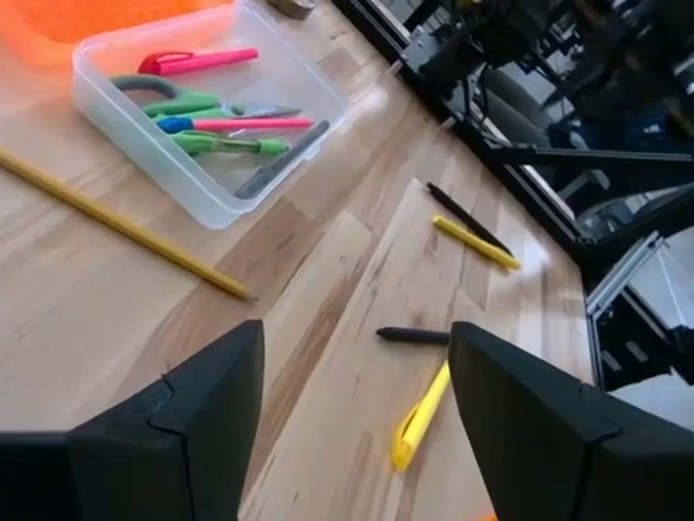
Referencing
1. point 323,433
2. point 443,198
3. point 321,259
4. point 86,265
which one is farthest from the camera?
point 443,198

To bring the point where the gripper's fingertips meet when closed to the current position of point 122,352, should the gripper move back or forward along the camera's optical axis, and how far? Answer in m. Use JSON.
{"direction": "forward", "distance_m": 0.108}

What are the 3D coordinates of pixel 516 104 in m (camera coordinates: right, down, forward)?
(0.652, -0.598, 1.839)

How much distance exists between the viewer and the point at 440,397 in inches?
13.53

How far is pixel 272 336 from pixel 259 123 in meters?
0.174

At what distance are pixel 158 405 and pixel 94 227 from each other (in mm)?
209

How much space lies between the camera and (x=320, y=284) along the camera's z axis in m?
0.335

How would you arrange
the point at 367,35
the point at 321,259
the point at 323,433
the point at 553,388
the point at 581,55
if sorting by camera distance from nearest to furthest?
the point at 553,388 < the point at 323,433 < the point at 321,259 < the point at 581,55 < the point at 367,35

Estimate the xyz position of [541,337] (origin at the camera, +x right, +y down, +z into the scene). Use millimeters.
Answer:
(215, 86, 528)

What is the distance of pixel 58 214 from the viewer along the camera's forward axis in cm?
23.0

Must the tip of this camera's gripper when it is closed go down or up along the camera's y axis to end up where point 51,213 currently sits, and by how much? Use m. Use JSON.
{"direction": "up", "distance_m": 0.044}

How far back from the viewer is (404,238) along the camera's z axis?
0.444 metres

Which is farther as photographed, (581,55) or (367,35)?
(367,35)

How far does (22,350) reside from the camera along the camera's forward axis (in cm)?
19.0

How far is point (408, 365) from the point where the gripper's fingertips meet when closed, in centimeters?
25.3

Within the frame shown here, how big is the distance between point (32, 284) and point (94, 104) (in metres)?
0.110

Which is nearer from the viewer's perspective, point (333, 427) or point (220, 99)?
point (333, 427)

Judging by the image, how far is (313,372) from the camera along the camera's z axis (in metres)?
0.289

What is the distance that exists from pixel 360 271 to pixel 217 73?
20.1cm

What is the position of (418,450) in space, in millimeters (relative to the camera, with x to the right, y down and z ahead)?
(47, 127, 313)

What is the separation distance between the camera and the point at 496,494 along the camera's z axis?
0.280ft

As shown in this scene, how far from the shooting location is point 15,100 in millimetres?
247

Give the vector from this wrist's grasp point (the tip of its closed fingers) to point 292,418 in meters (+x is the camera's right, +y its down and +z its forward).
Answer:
(-0.035, 0.069, 0.152)

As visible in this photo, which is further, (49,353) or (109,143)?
(109,143)

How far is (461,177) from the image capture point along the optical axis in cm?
61.8

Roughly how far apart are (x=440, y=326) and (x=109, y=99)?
300 mm

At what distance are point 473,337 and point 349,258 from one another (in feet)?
0.909
